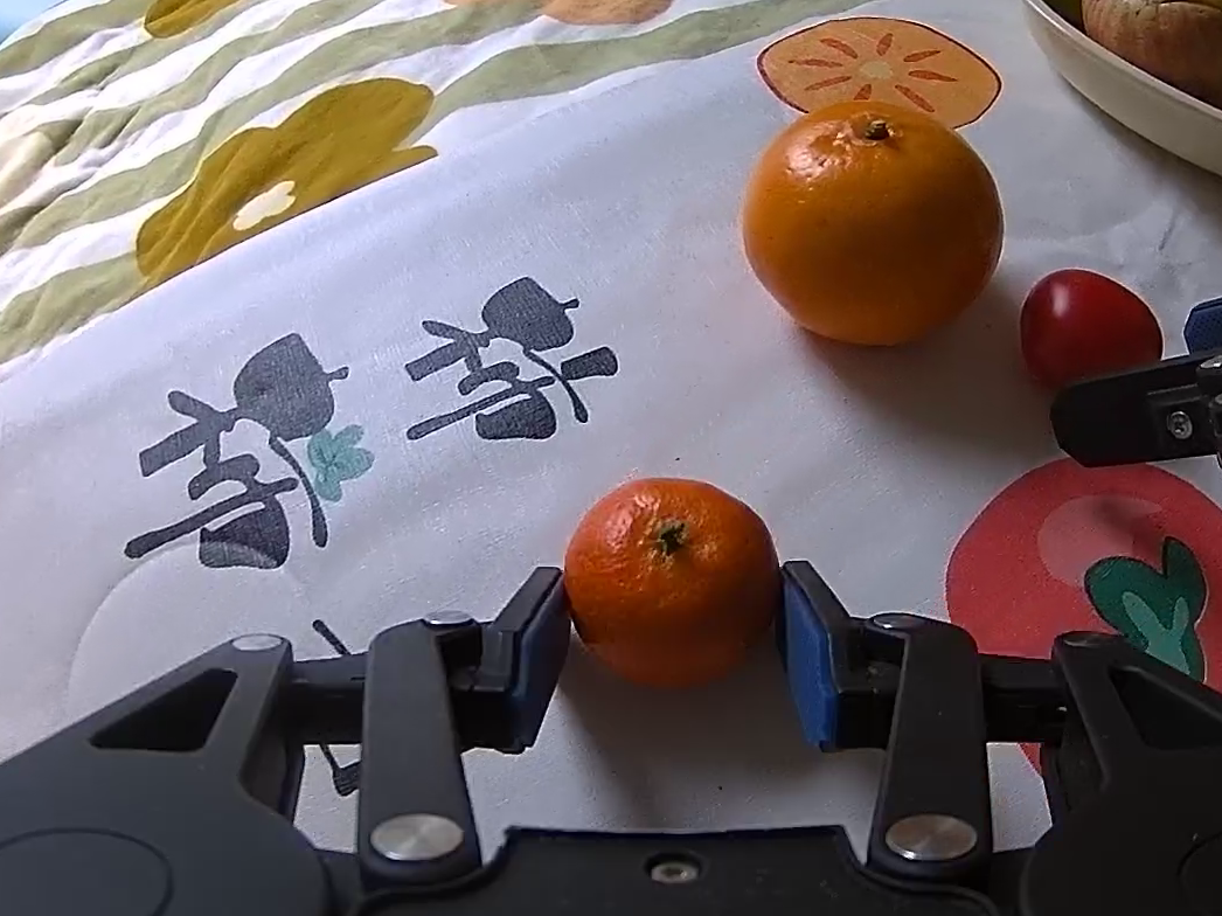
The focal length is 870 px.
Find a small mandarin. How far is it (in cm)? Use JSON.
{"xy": [673, 582], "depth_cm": 13.5}
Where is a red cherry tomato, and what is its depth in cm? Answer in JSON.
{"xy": [1090, 325], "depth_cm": 17.9}
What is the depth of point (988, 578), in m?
0.17
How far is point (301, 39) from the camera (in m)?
0.72
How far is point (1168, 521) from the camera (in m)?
0.17
